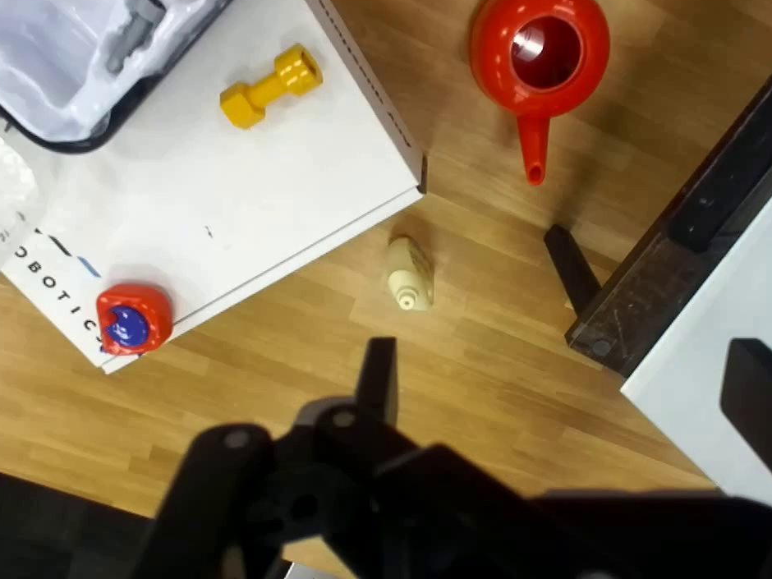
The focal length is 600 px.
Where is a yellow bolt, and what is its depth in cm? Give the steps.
Pixel: (296, 76)
Edges: (226, 115), (314, 60)
Size in the image = √((314 - 226)² + (115 - 60)²) = 104 px
True size ≈ 7.0 cm
Distance from the camera = focal length · true size / size in the image = 600 · 7.0 / 104 = 40.4 cm
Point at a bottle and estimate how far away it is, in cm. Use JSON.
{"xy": [408, 264], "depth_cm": 53.3}
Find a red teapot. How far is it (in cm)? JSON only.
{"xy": [539, 39], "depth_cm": 45.2}
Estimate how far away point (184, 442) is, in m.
0.704
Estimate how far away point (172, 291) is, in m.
0.488
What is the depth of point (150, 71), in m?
0.374
